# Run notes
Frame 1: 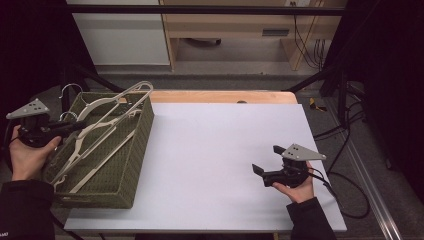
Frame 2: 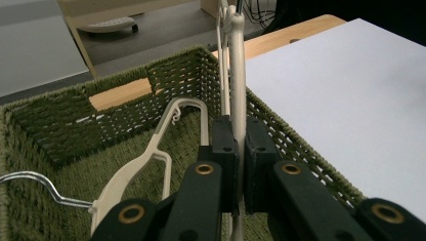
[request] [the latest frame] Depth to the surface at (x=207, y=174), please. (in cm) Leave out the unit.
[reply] 7.0
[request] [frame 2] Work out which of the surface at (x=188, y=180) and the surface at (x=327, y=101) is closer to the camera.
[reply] surface at (x=188, y=180)
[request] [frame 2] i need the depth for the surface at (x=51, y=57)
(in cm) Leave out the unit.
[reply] 119.0
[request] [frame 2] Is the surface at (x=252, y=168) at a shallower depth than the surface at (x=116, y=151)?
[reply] Yes
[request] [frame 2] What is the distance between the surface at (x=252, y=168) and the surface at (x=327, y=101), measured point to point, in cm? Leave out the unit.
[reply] 41.7
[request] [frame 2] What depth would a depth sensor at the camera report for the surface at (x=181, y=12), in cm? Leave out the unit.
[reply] 206.0
